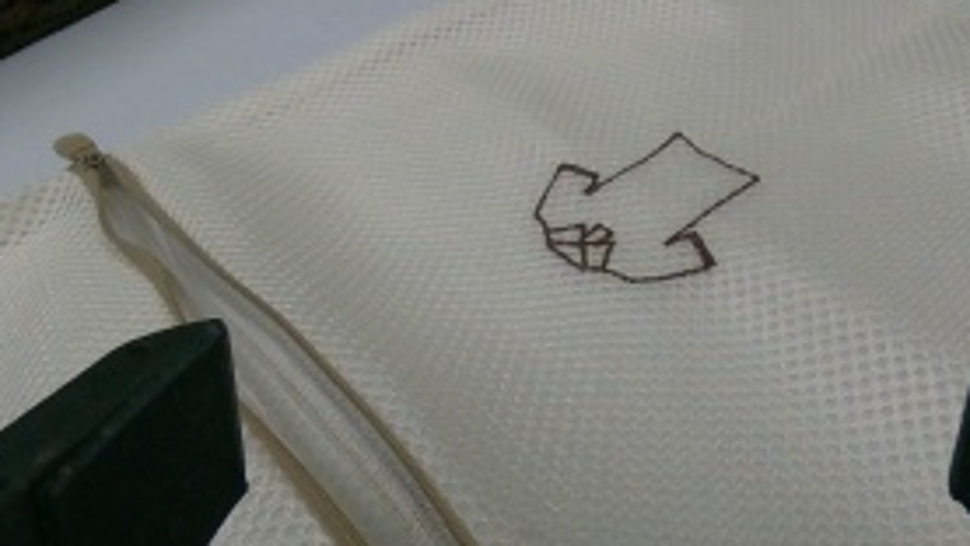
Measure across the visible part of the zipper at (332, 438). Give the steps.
Actual span ≈ 1.9 cm
Opposite edges: (299, 463), (369, 411)
Span in pixels = √((369 − 299)² + (463 − 411)²) = 87 px
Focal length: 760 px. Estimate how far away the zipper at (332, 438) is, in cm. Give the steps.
Distance = focal length × actual span ÷ span in pixels = 760 × 1.9 ÷ 87 = 16.6 cm
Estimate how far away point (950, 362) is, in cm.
17.7
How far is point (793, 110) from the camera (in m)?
0.253
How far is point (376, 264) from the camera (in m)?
0.218
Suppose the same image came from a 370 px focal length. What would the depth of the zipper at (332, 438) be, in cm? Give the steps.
Distance = focal length × actual span ÷ span in pixels = 370 × 1.9 ÷ 87 = 8.1 cm
